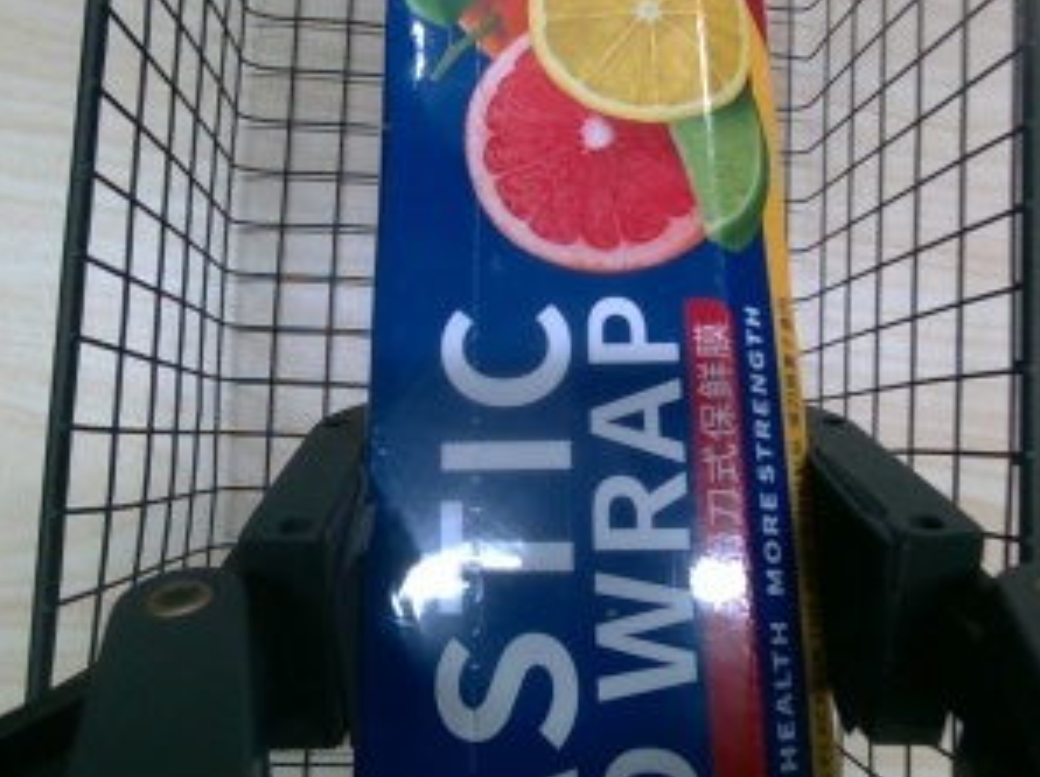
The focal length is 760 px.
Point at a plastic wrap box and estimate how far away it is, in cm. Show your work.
Pixel: (586, 477)
Endpoints: (372, 409), (803, 409)
Size in the image = 803 - 372 = 431 px
Physical size: about 4.8 cm
Depth = focal length * physical size / size in the image = 760 * 4.8 / 431 = 8.5 cm
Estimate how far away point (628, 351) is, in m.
0.084
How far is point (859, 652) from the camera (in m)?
0.077
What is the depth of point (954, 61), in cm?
20.6
